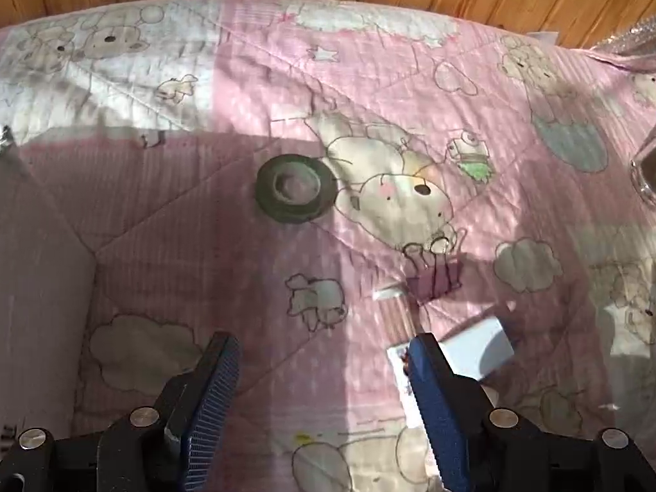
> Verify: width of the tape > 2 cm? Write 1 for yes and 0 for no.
1
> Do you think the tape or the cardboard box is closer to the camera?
The cardboard box
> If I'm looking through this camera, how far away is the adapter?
About 20.6 cm
